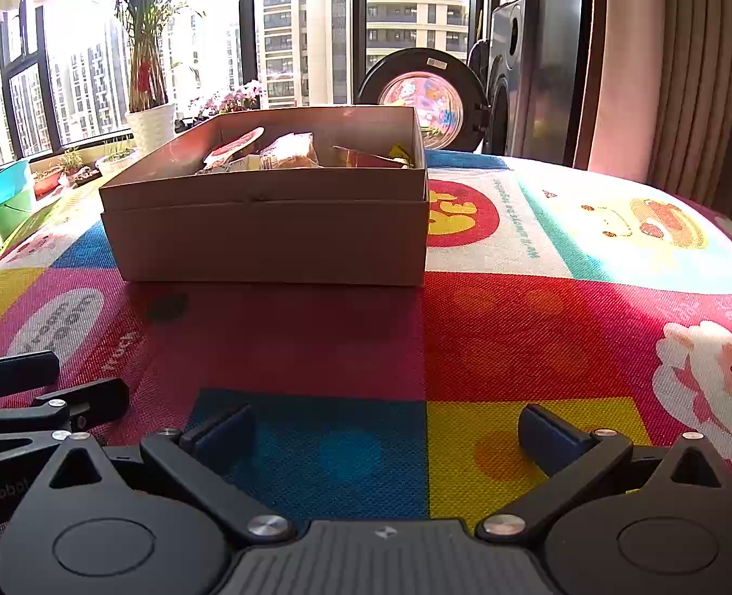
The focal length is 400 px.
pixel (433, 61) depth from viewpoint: 127.8 centimetres
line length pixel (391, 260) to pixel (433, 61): 137.5 centimetres
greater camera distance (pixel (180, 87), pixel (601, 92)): pixel (180, 87)
